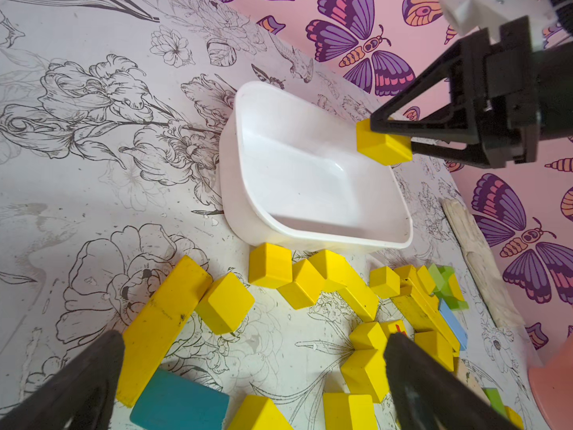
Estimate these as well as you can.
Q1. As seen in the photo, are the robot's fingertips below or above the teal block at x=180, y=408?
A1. In the photo, the robot's fingertips are above the teal block at x=180, y=408.

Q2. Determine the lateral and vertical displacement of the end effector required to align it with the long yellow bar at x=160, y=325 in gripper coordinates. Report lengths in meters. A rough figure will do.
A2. Move 0.06 meters left and 0.07 meters down.

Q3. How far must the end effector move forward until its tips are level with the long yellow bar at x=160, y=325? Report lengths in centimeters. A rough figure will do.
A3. Roughly 6 centimeters.

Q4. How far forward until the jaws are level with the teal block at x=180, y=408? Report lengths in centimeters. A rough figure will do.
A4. Something like 3 centimeters.

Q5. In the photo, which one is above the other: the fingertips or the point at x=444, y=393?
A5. In the photo, the fingertips are above the point at x=444, y=393.

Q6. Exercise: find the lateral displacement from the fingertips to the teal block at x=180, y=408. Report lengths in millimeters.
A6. I'd say 46 millimeters left.

